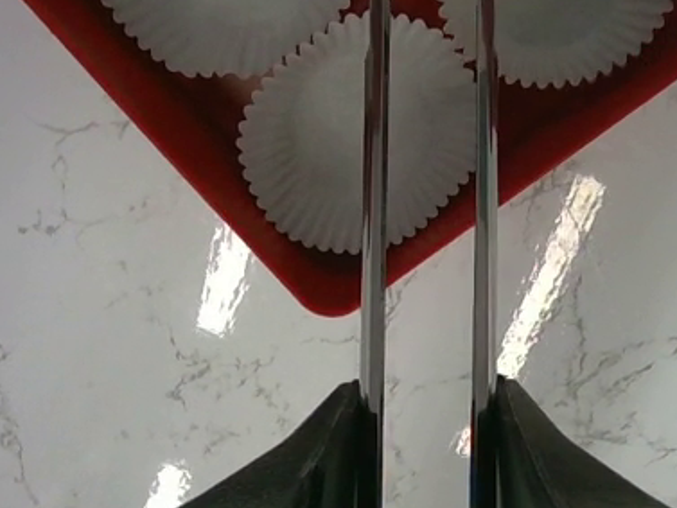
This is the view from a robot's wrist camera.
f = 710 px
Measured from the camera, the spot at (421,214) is 229 mm away.
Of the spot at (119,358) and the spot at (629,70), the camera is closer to the spot at (629,70).
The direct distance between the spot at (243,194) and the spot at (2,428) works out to 163 mm.
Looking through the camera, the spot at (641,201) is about 257 mm away.
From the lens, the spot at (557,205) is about 260 mm away.
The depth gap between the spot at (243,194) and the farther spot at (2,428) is 78 mm.
